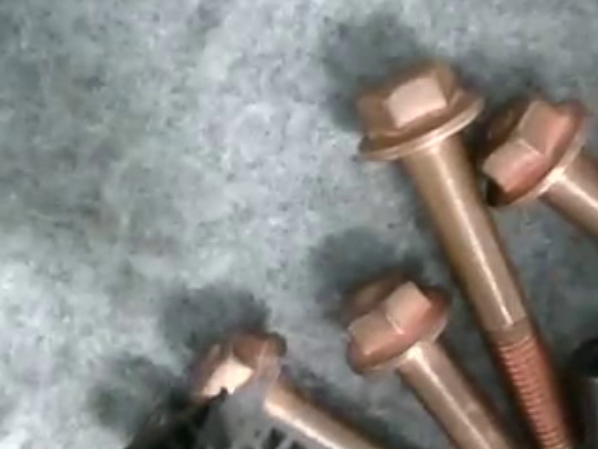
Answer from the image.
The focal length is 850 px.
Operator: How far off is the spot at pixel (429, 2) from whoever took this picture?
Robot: I'd say 141 mm.
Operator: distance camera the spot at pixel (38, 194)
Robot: Looks like 147 mm.
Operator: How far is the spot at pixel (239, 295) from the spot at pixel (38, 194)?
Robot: 39 mm or so.
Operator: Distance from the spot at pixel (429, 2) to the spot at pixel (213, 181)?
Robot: I'd say 46 mm.
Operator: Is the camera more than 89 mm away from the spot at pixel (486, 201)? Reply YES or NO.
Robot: YES
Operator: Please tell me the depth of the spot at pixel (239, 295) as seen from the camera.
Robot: Around 151 mm.
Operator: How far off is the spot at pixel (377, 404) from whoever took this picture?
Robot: The camera is 155 mm from the spot at pixel (377, 404).
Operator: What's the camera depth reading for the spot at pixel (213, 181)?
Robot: About 146 mm.
